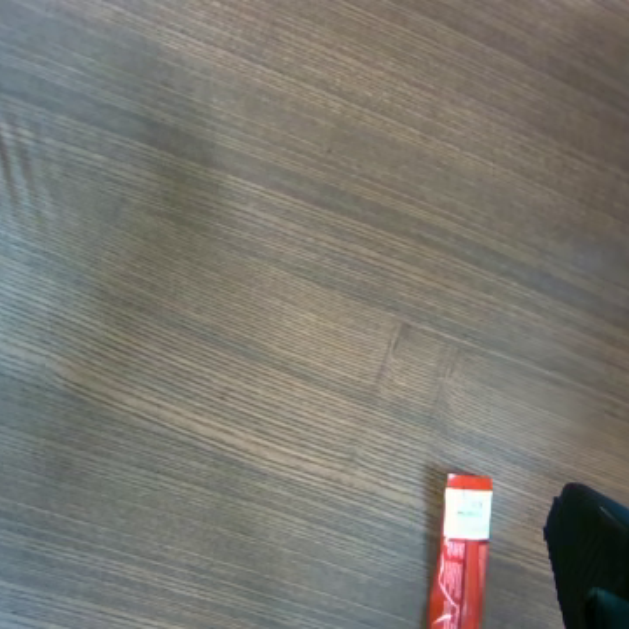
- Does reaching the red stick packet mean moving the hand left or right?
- Right.
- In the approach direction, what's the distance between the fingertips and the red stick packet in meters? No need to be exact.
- Around 0.14 m.
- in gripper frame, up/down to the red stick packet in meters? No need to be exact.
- Down by 0.18 m.
